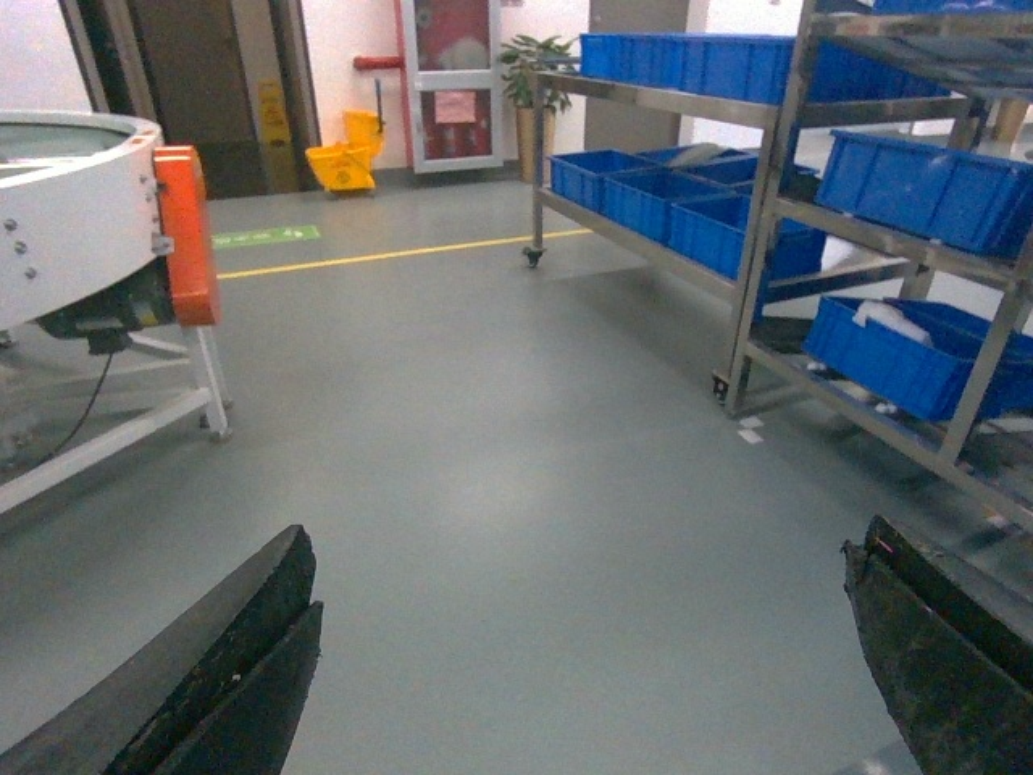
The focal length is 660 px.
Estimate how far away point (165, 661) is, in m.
0.072
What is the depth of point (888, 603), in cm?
9.2
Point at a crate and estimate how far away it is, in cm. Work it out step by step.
Pixel: (966, 201)
Edge pixels: (919, 234), (937, 147)
Apparent size = √((937 - 919)² + (234 - 147)²) = 89 px
Real size ≈ 17.6 cm
Distance from the camera = focal length × real size / apparent size = 660 × 17.6 / 89 = 130.5 cm
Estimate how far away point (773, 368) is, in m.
1.809
